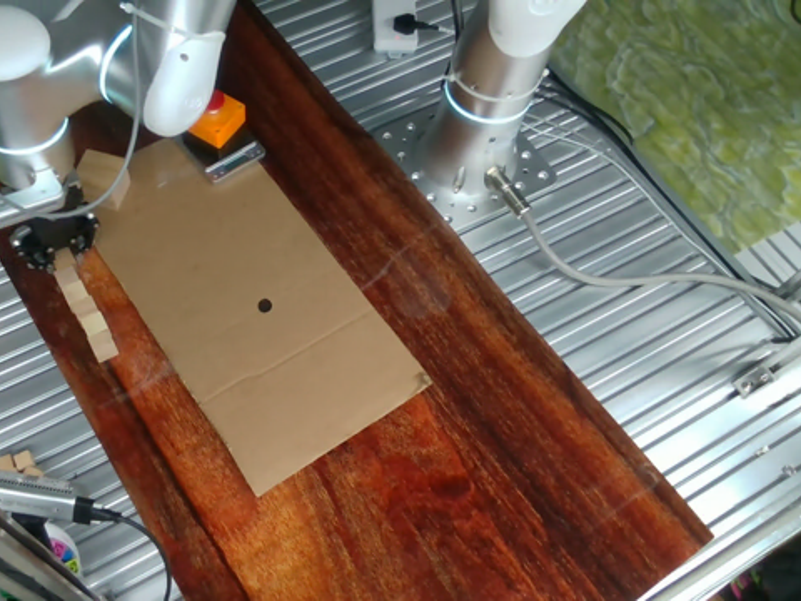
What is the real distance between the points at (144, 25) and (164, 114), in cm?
8.8
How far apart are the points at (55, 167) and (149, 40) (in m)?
0.20
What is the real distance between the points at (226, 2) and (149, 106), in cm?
12.8
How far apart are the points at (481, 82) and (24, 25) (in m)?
0.59
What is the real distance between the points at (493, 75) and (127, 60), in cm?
48.6
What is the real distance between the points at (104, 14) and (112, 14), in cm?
0.9
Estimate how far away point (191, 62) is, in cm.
77.4
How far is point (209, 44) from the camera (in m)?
0.78
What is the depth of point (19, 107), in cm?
77.1
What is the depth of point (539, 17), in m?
0.91
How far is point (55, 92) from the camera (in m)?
0.79
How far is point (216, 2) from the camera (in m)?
0.75
